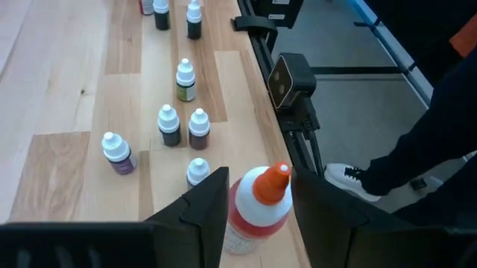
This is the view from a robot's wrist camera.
**After rotating the image 180 degrees, does the orange-red cap located at x=270, y=183 appear to the left of the bottle located at x=116, y=149?**
yes

**If the camera fired its flash, would the bottle located at x=116, y=149 catch less of that light than the orange-red cap located at x=270, y=183?**
yes

**If I tell you to grab whichever is farther left in the image, which do you take, the orange-red cap located at x=270, y=183 or the bottle located at x=116, y=149?**
the bottle

